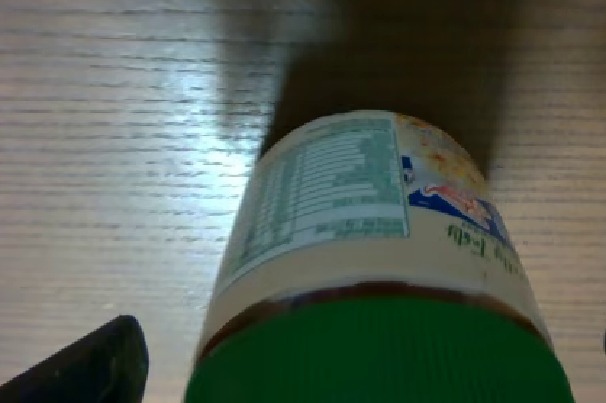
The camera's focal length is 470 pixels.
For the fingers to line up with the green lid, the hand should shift 0.4cm right.
